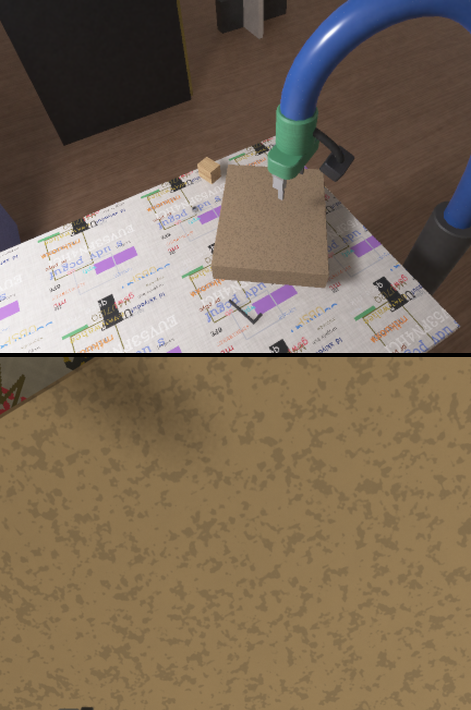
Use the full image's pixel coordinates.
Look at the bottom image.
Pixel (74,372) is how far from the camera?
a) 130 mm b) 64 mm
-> a)
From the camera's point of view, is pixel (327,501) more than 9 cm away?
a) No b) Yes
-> b)
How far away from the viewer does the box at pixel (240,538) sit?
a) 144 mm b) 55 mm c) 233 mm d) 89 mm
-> a)
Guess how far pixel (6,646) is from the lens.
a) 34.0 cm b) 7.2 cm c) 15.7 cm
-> c)
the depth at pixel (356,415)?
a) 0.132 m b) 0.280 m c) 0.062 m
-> a)
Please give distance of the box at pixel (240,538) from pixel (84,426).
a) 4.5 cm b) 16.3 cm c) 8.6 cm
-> a)
